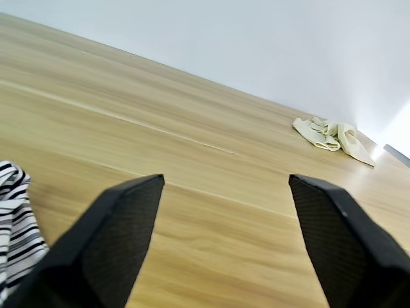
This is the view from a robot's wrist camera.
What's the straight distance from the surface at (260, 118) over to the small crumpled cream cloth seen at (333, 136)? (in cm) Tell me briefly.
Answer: Close to 21.8 centimetres.
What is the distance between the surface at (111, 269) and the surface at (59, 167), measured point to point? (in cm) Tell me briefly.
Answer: 21.2 centimetres
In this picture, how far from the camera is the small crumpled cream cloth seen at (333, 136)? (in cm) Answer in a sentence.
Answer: The depth is 55.7 centimetres.
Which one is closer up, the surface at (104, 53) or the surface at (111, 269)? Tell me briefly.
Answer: The surface at (111, 269), it seems.
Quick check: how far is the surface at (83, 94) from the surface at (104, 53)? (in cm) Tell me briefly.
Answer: Looks like 27.2 centimetres.
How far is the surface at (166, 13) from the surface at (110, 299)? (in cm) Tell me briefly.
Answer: About 67.5 centimetres apart.
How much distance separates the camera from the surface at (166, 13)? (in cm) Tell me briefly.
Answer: About 54.3 centimetres from the camera.
